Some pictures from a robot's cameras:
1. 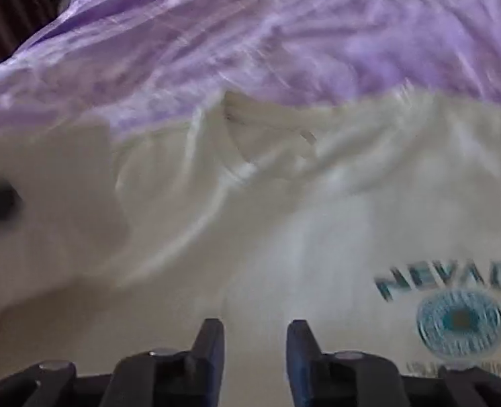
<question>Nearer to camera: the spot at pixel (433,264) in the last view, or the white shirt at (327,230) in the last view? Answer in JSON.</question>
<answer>{"result": "spot at pixel (433,264) in the last view"}</answer>
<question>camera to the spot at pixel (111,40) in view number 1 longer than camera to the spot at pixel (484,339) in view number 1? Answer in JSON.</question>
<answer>{"result": true}</answer>
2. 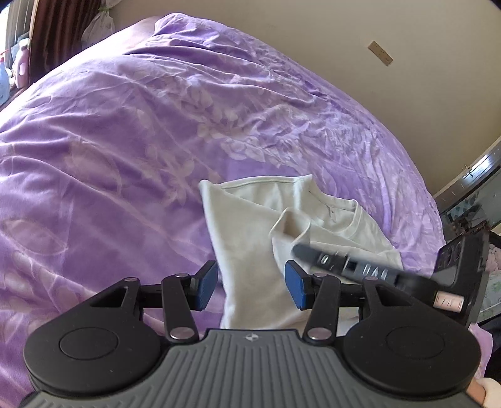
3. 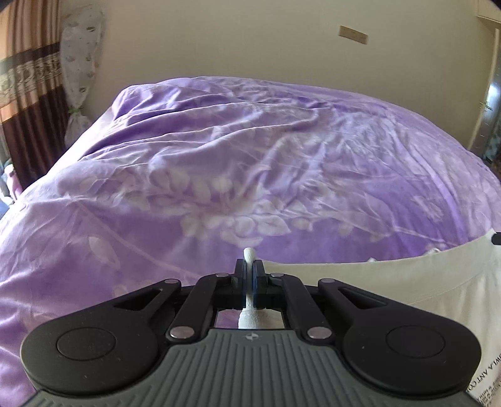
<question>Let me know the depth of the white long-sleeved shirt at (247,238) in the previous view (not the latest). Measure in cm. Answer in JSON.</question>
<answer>{"result_cm": 30.7}</answer>
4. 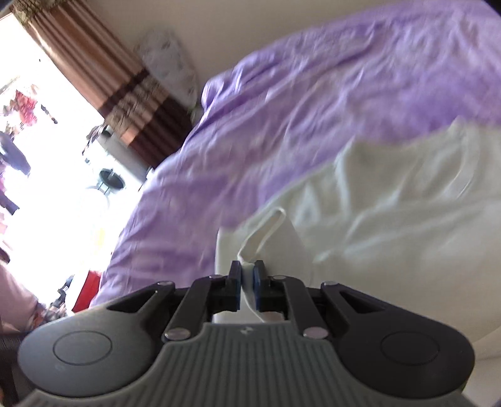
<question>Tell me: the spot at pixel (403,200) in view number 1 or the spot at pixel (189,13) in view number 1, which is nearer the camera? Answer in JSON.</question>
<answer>{"result": "spot at pixel (403,200) in view number 1"}</answer>
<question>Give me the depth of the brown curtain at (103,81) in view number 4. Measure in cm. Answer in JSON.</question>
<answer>{"result_cm": 116.1}</answer>
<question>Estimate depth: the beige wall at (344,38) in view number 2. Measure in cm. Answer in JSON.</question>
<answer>{"result_cm": 131.7}</answer>
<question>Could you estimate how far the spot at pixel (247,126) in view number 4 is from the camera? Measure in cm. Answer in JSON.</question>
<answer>{"result_cm": 43.1}</answer>
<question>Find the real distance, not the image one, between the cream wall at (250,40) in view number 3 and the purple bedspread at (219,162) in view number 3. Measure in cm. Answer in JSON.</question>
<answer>{"result_cm": 145.5}</answer>
